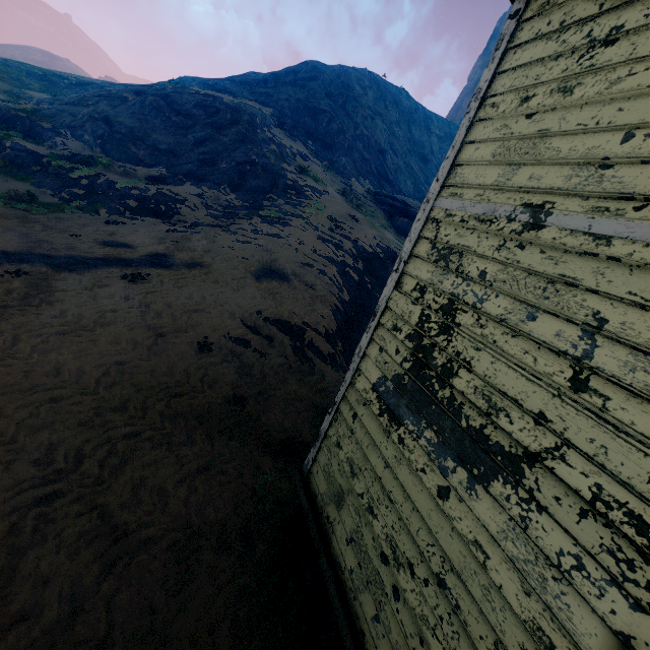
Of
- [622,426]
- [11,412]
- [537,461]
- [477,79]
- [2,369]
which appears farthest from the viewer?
[477,79]

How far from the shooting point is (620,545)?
1667 mm

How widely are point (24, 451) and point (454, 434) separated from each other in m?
5.70

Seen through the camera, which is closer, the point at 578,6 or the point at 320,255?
the point at 578,6

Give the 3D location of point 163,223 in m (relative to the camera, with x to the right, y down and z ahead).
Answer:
(-7.84, -4.89, 15.73)

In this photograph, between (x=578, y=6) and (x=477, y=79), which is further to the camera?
(x=477, y=79)

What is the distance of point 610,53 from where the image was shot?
88.4 inches

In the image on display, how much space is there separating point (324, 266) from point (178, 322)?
783 cm

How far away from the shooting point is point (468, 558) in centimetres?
234

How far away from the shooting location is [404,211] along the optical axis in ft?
93.3

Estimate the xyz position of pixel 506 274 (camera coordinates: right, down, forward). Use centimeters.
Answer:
(144, -40, 258)

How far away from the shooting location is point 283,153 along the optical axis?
83.8ft

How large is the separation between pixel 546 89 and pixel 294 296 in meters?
9.86

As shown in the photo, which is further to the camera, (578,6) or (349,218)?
(349,218)

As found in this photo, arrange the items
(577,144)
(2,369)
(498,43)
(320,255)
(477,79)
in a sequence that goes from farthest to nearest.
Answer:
1. (477,79)
2. (320,255)
3. (2,369)
4. (498,43)
5. (577,144)

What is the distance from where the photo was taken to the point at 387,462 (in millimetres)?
3297

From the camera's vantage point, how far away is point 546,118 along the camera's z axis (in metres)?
2.57

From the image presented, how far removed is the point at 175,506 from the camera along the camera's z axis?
4.65 m

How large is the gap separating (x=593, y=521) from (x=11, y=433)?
6.72 meters

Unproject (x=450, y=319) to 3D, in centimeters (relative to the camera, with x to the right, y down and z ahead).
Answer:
(115, -5, 299)

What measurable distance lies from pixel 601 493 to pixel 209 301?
9676 millimetres

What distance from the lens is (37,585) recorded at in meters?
3.37

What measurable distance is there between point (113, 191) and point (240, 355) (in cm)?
1476
